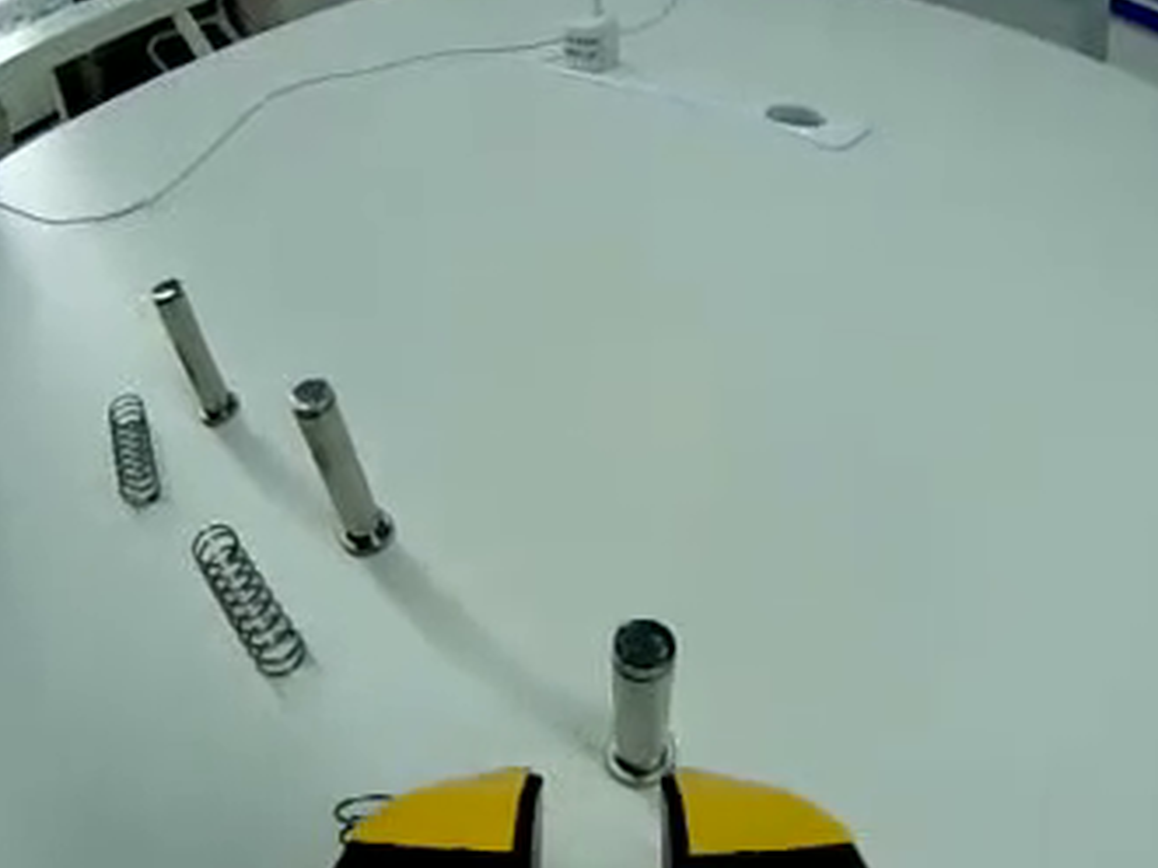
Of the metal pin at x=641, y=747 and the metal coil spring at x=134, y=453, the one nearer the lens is the metal pin.
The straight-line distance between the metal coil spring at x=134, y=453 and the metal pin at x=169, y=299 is 0.059 meters.
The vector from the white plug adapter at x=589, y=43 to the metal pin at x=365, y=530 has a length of 0.427 meters.
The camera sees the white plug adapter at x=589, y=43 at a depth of 0.492 meters.
